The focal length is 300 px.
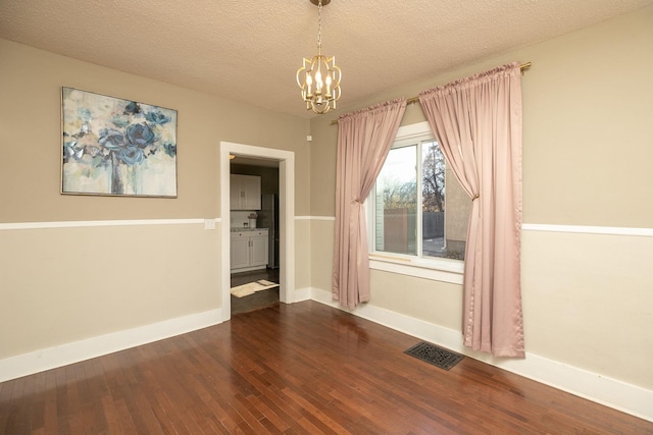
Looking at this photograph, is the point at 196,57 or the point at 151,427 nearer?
the point at 151,427

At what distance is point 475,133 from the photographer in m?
2.66

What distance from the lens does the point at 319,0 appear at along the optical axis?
1.89 meters

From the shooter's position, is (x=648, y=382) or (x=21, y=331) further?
(x=21, y=331)

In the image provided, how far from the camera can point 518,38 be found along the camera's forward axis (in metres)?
2.34

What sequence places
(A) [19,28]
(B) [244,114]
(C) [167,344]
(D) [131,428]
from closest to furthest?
(D) [131,428], (A) [19,28], (C) [167,344], (B) [244,114]

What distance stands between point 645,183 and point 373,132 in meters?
2.30

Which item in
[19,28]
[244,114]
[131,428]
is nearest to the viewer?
[131,428]

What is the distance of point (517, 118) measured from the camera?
243 centimetres

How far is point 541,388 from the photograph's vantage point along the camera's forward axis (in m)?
2.28

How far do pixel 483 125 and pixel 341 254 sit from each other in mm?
2112

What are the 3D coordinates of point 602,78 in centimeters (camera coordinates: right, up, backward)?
(197, 99, -213)

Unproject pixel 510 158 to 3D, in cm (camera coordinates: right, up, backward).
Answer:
(153, 49, -249)

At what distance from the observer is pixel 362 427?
6.13 feet

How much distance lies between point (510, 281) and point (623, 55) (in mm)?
1775

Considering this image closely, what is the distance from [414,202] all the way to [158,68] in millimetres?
2940

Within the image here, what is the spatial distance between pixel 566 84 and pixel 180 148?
359 cm

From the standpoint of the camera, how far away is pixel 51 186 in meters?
2.58

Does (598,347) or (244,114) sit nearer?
(598,347)

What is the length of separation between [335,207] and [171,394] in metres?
2.70

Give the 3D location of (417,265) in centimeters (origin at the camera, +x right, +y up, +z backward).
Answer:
(97, -51, -319)

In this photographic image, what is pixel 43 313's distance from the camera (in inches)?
101

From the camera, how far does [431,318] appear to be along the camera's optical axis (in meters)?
3.10
